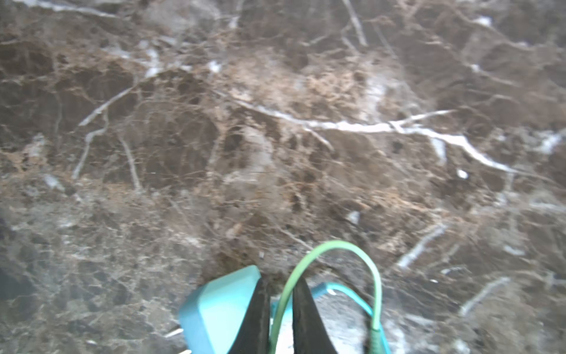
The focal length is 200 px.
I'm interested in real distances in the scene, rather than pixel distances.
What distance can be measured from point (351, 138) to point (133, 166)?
0.152m

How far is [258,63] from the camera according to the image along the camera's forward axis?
14.0 cm

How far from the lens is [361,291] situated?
0.446 feet

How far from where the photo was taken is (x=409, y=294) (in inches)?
5.38

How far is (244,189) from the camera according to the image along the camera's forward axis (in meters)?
0.137

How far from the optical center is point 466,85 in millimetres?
142

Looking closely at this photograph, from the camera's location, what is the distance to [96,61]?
0.138 metres

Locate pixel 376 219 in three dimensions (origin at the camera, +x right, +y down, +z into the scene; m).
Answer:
(0.067, 0.027, 0.138)

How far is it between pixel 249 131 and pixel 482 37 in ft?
0.593

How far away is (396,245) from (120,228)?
191 millimetres

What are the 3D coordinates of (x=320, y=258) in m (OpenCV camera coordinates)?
(0.027, 0.052, 0.136)

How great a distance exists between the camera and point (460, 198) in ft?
0.458

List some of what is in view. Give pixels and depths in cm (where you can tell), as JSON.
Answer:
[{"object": "teal plug", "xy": [217, 306], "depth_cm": 10.6}, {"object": "green cable", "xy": [331, 245]}]

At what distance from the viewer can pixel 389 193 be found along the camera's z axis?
0.139 meters

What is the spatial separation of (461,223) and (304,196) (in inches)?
4.44
